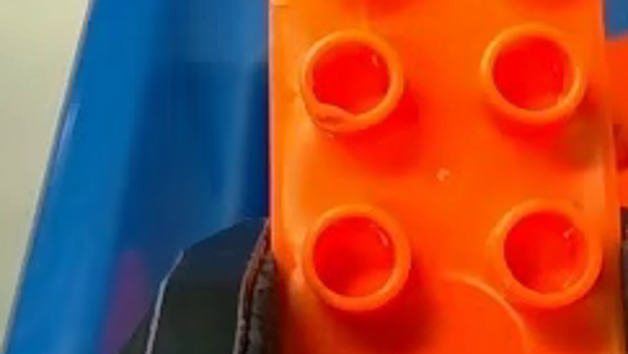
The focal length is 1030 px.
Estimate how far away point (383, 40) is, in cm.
9.1
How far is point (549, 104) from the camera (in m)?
0.09
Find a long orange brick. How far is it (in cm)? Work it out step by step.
Location: (443, 200)
Edges: (271, 210), (619, 195)
Span in pixels = √((619 - 271)² + (210 - 195)²) = 348 px
True span ≈ 3.0 cm
Distance = focal length × true span / span in pixels = 1030 × 3.0 / 348 = 8.9 cm
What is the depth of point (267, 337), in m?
0.08
